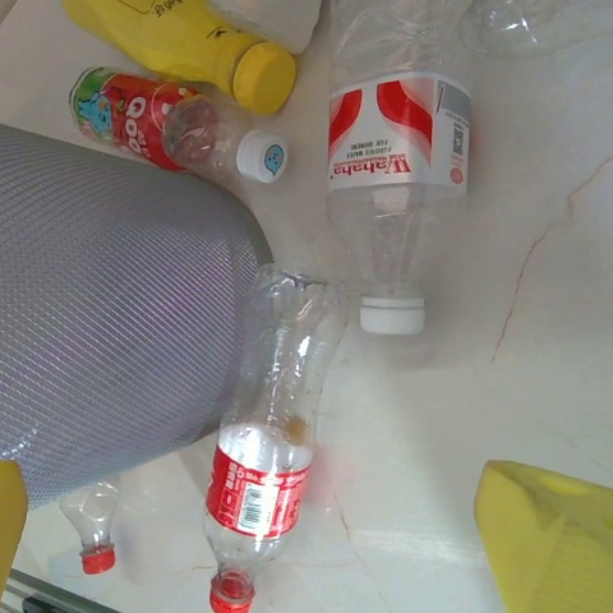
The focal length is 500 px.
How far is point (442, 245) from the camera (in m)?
0.272
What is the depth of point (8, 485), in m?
0.089
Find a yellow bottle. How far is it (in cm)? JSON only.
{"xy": [197, 38], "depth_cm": 32.5}
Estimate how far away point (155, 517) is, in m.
0.456
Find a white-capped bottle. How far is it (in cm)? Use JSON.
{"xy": [400, 142], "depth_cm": 22.5}
